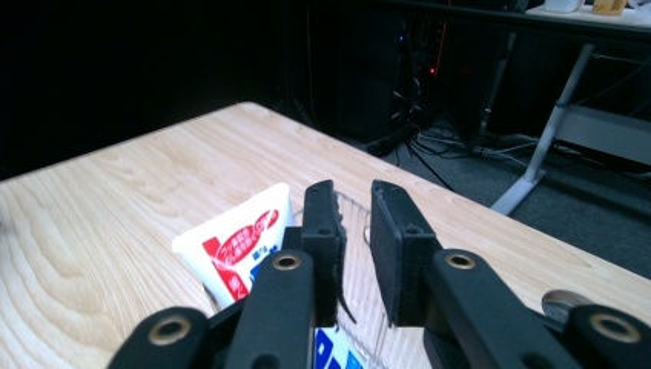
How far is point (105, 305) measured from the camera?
0.863ft

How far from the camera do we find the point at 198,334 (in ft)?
0.177

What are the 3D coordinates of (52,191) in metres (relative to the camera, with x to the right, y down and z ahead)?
(-0.310, 0.008, 0.378)

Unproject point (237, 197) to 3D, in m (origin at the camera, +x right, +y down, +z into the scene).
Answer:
(-0.098, 0.015, 0.373)

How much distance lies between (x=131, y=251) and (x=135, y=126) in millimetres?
759

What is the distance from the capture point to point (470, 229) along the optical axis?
33.6 centimetres

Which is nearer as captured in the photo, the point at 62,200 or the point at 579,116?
the point at 62,200

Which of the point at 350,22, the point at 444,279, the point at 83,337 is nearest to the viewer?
the point at 444,279

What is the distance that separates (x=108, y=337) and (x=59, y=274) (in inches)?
3.59

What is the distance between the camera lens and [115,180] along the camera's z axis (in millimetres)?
397

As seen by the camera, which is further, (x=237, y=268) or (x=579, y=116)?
(x=579, y=116)

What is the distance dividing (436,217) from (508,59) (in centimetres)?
136.3

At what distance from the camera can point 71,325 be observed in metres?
0.250

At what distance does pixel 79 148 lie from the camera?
846mm

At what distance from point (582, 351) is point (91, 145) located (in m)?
1.050

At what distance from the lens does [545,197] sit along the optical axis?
132.5cm

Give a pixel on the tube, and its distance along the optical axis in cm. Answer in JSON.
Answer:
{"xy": [238, 246], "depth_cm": 15.3}

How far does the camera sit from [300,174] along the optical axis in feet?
1.349
